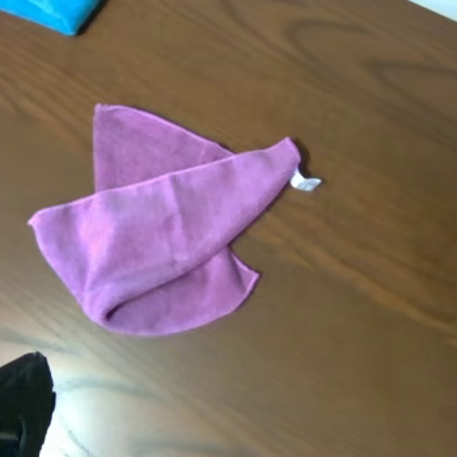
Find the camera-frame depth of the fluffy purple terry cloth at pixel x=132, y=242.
about 16.8 inches
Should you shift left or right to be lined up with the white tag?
right
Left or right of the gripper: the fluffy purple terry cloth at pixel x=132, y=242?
left
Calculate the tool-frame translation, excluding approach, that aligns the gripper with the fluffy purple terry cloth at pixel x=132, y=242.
left 4.8 inches; down 4.5 inches
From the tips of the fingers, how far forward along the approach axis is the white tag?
about 14.0 inches
